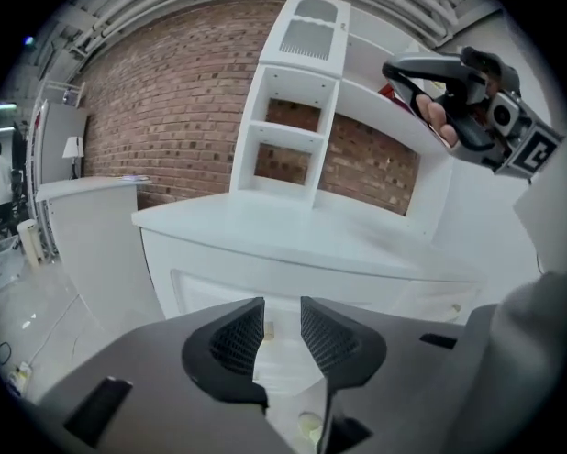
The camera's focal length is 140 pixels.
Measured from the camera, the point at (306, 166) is 0.71 metres away.
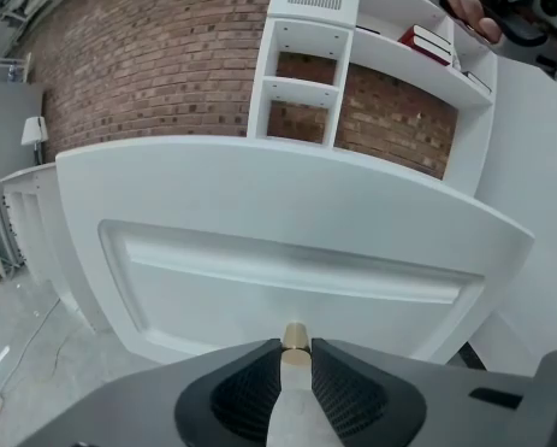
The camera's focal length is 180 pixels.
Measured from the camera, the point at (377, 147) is 0.84 metres away.
